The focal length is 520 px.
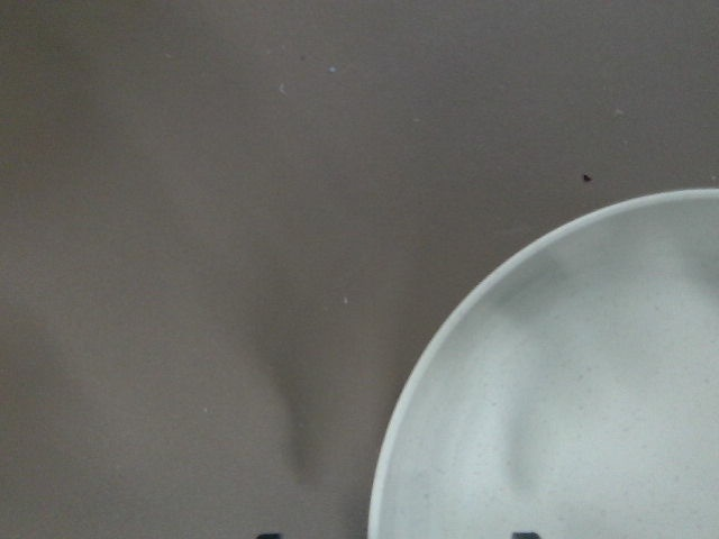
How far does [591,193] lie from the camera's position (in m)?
0.176

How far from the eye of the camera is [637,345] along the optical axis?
17.1cm

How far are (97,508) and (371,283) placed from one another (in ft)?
0.377

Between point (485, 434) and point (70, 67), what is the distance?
0.179 meters

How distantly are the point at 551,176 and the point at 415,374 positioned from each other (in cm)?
8.0

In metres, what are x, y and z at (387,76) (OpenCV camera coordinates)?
(0.009, -0.065, 0.173)

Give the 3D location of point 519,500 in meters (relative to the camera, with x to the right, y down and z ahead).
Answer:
(0.051, 0.073, 0.168)

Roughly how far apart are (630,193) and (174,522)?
18.7 centimetres

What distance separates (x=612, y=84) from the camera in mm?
177

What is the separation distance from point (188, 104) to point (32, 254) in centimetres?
7.0

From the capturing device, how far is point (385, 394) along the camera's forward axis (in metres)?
0.173

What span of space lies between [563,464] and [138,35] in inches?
7.72

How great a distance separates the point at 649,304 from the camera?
171mm

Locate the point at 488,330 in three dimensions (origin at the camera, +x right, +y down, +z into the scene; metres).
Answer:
(0.041, 0.019, 0.166)

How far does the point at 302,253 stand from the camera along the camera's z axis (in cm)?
17.2

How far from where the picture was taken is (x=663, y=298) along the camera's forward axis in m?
0.171

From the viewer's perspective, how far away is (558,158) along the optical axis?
17.6cm

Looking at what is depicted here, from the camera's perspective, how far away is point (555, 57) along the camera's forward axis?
6.93 inches
